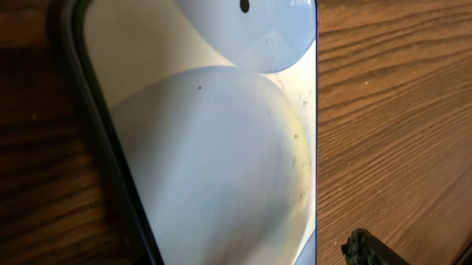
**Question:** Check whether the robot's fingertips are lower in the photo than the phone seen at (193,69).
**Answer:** yes

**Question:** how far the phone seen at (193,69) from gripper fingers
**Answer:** 0.062 m

